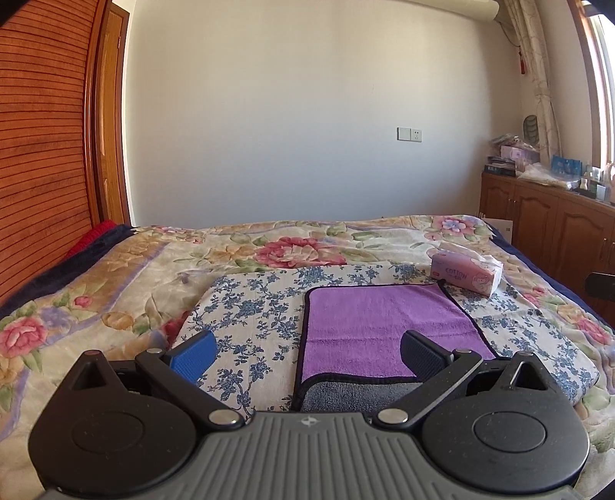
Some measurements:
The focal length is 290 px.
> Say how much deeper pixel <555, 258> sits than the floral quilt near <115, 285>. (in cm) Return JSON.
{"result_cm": 48.8}
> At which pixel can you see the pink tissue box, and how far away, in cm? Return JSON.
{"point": [465, 271], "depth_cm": 54.9}
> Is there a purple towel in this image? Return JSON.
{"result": true}
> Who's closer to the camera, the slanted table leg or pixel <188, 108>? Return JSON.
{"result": null}
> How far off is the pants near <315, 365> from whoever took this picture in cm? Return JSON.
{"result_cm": null}
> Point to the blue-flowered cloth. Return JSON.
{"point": [254, 312]}
